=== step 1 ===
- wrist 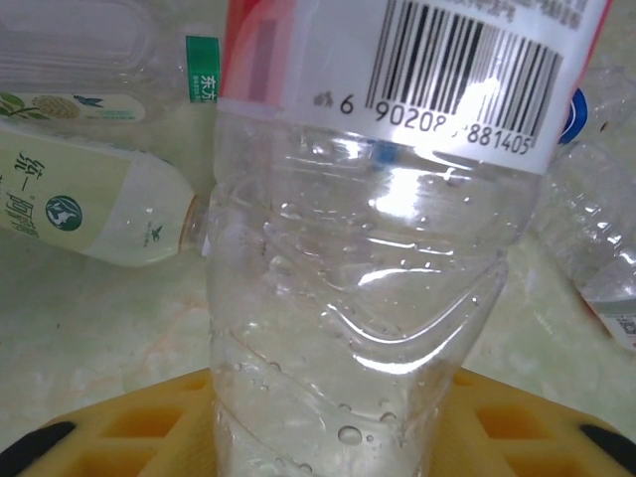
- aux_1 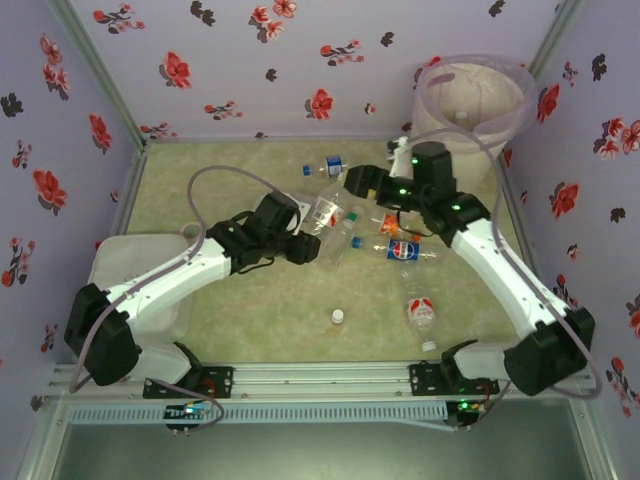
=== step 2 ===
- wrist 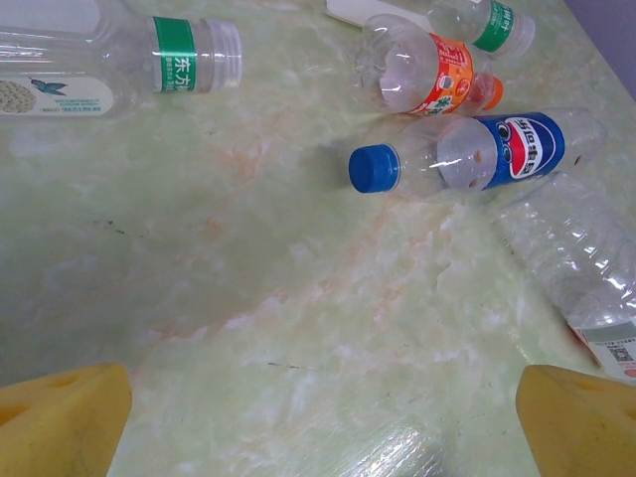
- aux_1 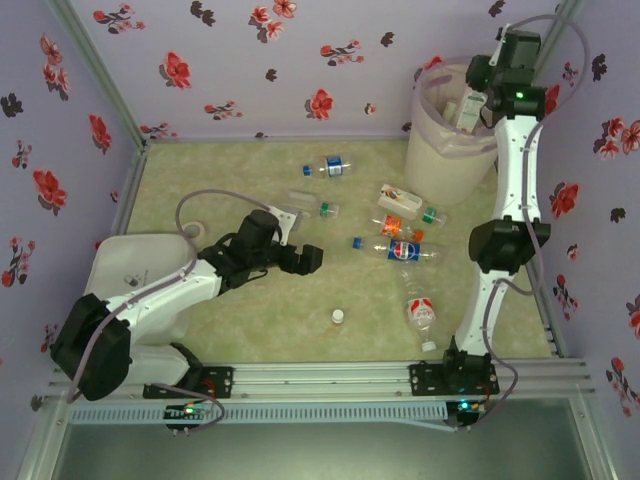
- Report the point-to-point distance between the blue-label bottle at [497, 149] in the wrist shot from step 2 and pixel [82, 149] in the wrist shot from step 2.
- Around 26.2 cm.
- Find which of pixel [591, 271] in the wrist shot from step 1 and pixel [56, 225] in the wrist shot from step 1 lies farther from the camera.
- Pixel [591, 271] in the wrist shot from step 1, by depth.
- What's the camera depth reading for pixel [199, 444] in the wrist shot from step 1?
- Pixel [199, 444] in the wrist shot from step 1 sits about 6.8 cm away.
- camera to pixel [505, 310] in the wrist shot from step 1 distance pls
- I'd say 29.7 cm.
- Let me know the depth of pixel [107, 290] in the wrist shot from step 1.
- Roughly 23.2 cm.
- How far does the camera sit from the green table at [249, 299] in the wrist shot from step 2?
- Maybe 22.8 cm.
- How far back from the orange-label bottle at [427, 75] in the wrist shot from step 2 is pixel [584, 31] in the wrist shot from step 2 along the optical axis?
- I'd say 29.3 cm.
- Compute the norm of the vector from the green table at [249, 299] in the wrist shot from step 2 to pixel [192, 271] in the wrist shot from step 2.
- Close to 3.6 cm.
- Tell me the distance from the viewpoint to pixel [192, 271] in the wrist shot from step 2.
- About 22.1 cm.
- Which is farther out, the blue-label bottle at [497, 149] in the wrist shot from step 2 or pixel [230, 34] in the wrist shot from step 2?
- Farther: the blue-label bottle at [497, 149] in the wrist shot from step 2
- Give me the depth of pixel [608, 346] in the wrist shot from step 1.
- About 31.4 cm.
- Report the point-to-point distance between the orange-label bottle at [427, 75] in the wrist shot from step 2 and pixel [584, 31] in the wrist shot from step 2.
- approx 46.6 cm
